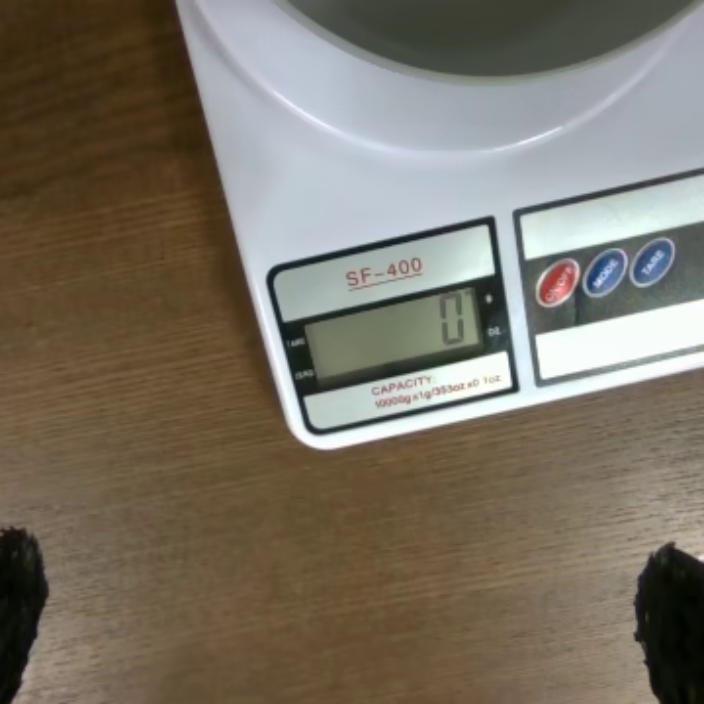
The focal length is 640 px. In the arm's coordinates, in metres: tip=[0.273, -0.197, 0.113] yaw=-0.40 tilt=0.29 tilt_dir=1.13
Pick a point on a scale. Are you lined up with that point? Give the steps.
Scale: pixel (489, 155)
Going straight down, the gripper lands at: (346, 405)
Error right in the image ≈ 0.039 m
Error up in the image ≈ 0.074 m
Image right, in the arm's axes = (cos(yaw), sin(yaw)) = (cos(-0.40), sin(-0.40)) = (0.921, -0.389)
Image up, in the arm's axes = (-sin(yaw), cos(yaw)) = (0.389, 0.921)
Move = error right · image right + error up · image up = 0.039 · (0.921, -0.389) + 0.074 · (0.389, 0.921) = (0.065, 0.053) m
Target = tip + move = (0.273, -0.197) + (0.065, 0.053) = (0.338, -0.144) m
Length of the move = √(0.065² + 0.053²) = 0.084 m
Lined up (within 0.02 m)? 0.084 ≥ 0.02, so no
